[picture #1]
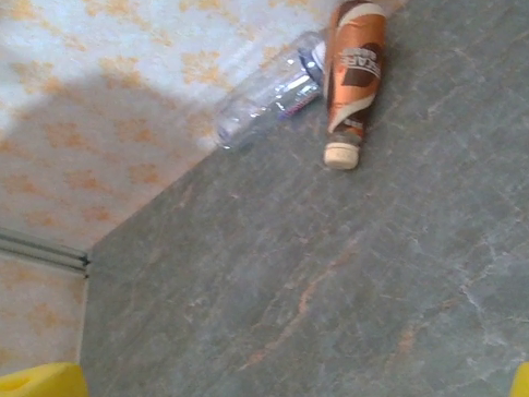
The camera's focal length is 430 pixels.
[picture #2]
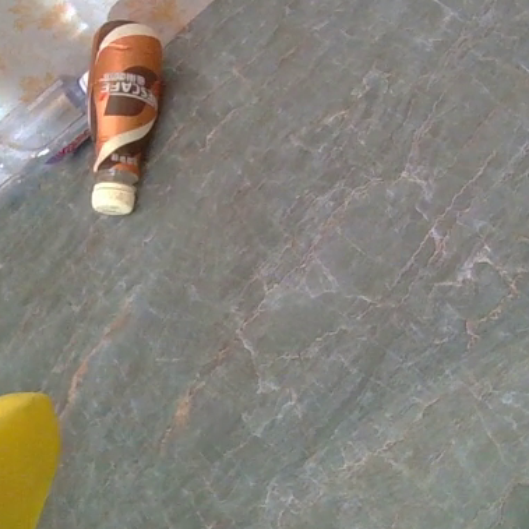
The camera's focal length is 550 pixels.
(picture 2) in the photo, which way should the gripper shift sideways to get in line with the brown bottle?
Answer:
left
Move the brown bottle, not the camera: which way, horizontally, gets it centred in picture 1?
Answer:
left
